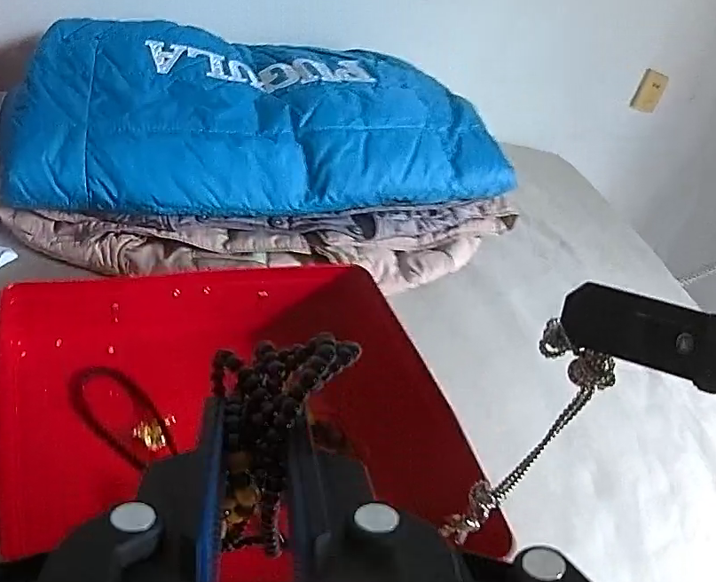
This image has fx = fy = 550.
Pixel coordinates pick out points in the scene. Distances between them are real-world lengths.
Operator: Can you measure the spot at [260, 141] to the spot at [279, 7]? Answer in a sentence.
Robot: The real-world distance between the spot at [260, 141] and the spot at [279, 7] is approximately 0.292m.
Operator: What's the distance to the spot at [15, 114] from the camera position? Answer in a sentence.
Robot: In camera coordinates, the spot at [15, 114] has a depth of 0.353m.
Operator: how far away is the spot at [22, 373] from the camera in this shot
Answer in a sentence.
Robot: In camera coordinates, the spot at [22, 373] has a depth of 0.307m.
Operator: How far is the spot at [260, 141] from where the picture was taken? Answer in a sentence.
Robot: From where the picture was taken, the spot at [260, 141] is about 0.427m away.
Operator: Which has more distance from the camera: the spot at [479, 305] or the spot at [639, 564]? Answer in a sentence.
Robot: Of the spot at [639, 564] and the spot at [479, 305], the one farther from the camera is the spot at [479, 305].
